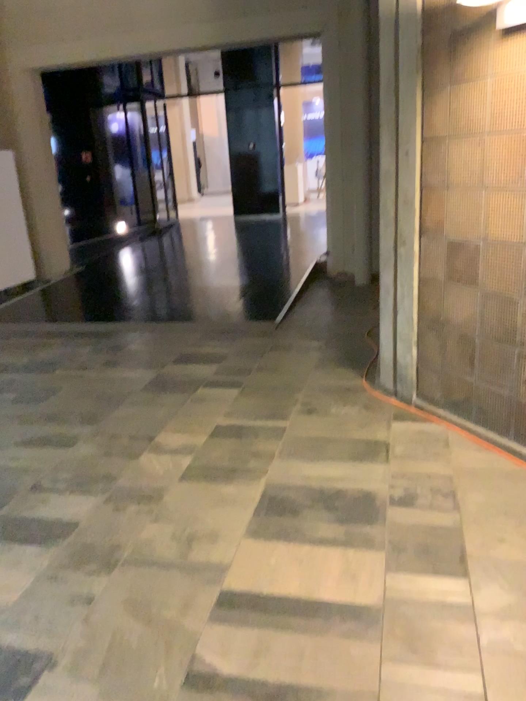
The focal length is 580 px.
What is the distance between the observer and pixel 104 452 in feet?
10.8

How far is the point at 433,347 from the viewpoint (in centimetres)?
342

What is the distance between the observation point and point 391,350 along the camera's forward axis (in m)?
3.73

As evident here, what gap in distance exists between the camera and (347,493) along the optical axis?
2781 millimetres

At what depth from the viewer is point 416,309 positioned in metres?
3.39

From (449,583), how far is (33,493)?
6.52 feet

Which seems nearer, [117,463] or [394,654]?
[394,654]

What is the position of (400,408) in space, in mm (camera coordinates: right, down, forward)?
(841, 397, 3557)

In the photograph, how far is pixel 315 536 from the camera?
2.46 meters

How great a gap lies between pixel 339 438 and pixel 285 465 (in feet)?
1.44

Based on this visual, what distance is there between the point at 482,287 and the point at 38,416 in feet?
9.32

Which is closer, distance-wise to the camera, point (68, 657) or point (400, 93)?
point (68, 657)

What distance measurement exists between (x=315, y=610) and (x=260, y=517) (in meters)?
0.60

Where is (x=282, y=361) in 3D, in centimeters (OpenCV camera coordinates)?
(16, 15, 471)

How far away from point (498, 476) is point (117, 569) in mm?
1771

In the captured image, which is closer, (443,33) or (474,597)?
(474,597)

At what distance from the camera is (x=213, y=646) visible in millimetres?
1939

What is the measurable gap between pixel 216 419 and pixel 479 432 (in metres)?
1.52

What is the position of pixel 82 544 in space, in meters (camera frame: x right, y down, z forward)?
(-0.77, 0.87, 2.50)

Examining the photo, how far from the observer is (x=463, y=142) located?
289cm

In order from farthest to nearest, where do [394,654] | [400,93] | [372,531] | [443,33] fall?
[400,93]
[443,33]
[372,531]
[394,654]

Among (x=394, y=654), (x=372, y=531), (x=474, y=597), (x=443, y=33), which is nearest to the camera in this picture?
(x=394, y=654)

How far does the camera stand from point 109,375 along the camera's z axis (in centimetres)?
446
